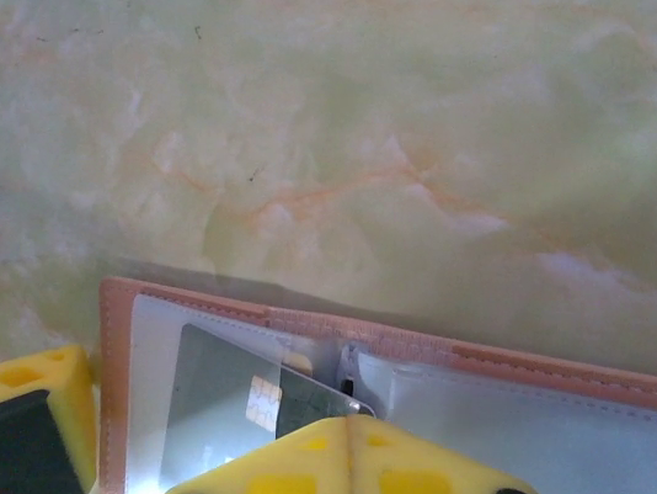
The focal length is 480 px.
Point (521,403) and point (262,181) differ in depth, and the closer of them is point (521,403).
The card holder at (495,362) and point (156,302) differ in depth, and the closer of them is the card holder at (495,362).
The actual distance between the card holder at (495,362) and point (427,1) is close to 75mm.
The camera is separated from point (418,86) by 101mm.
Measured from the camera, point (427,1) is 99mm away.
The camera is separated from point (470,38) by 95mm.
